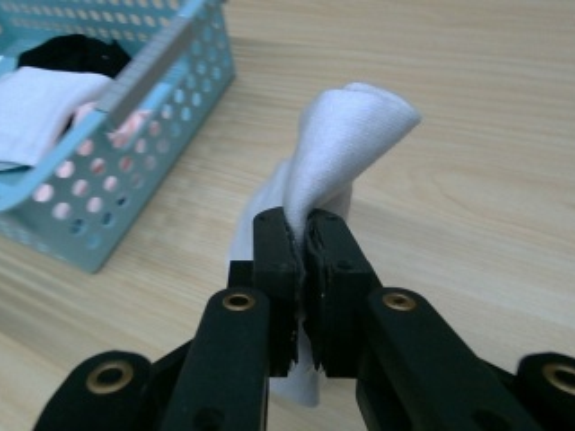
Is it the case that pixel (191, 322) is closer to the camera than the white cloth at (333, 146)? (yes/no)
No.

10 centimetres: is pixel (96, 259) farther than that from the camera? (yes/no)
Yes.

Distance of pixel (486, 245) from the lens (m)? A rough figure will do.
About 0.21 metres.

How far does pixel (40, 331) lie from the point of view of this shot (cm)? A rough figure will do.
About 21 centimetres.

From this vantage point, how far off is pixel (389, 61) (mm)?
About 300 millimetres.

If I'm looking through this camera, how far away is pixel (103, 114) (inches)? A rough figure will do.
About 7 inches.

